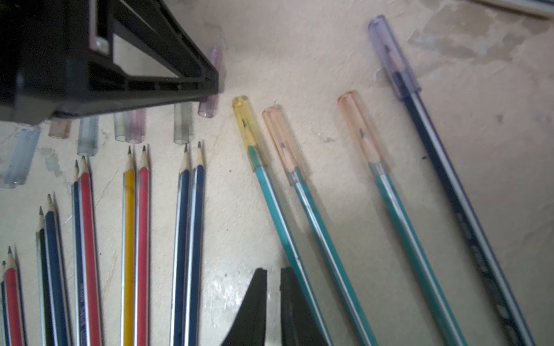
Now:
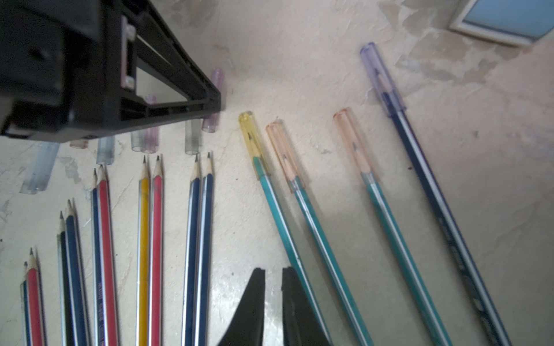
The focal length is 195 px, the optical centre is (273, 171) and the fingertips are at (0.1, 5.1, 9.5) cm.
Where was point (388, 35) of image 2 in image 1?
[400, 8]
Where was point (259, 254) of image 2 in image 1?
[255, 254]
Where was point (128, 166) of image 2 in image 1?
[113, 158]
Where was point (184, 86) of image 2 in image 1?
[175, 61]
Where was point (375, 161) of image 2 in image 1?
[385, 150]
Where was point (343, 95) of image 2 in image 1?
[348, 76]
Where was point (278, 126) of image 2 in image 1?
[276, 112]
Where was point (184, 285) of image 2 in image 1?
[172, 287]
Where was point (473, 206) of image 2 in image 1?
[496, 200]
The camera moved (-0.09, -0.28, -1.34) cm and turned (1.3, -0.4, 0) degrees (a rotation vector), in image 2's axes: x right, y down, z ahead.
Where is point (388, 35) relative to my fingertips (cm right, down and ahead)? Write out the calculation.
In image 1: (400, 8)
Lens distortion: small
With the camera's turn undone = (400, 8) rotated by (-1.3, 0.4, 0) degrees = (400, 15)
Disparity in y = 15 - 35 = -20 px
Pixels from centre = 15 - 171 = -156 px
Depth = (focal length * move down - pixels from centre * move ahead) / disparity = (195 * (-0.28) - (-156) * (-1.34)) / (-20) = (-54.6 - 209.04) / (-20) = -263.64 / (-20) = 13.2 cm
Right of the camera ≈ 7.8 cm
Down from the camera ≈ -8.6 cm
From the fingertips = (right, down, depth) - fingertips = (7.8, -8.6, 13.2) - (0.1, 5.1, 9.5) = (7.7, -13.7, 3.7) cm
Between the fingers? no
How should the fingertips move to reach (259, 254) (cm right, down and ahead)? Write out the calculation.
In image 1: (255, 254)
Lens distortion: small
With the camera's turn undone = (255, 254) rotated by (-1.3, 0.4, 0) degrees = (256, 259)
Disparity in y = 259 - 254 = 5 px, too small to triangulate
Depth ≈ 13.0 cm
Right of the camera ≈ -0.9 cm
Down from the camera ≈ 5.2 cm
From the fingertips = (right, down, depth) - fingertips = (-0.9, 5.2, 13.0) - (0.1, 5.1, 9.5) = (-1.0, 0.1, 3.5) cm
Between the fingers? no
